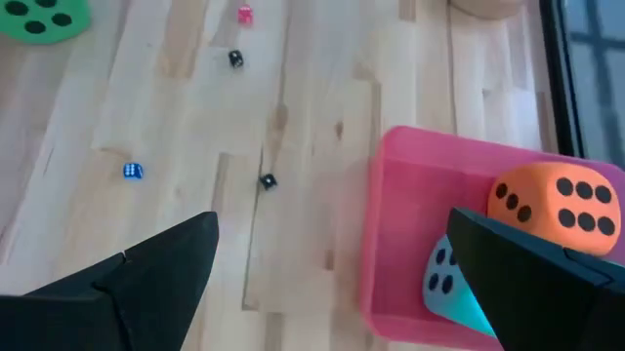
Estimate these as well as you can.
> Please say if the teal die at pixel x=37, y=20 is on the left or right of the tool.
My answer: left.
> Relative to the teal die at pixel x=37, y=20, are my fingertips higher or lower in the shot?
The fingertips are lower in the shot.
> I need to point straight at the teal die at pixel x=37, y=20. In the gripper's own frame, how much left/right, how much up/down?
It's 11.3 in left and 3.5 in up in the gripper's frame.
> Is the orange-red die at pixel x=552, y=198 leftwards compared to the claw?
no
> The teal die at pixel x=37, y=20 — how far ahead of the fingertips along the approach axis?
10.1 in along the approach axis.
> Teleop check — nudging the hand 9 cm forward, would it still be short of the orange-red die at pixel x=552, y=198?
yes
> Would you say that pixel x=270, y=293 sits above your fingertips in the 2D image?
No.
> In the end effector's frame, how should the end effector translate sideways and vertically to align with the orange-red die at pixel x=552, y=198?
It's 8.0 in right and 2.5 in down.
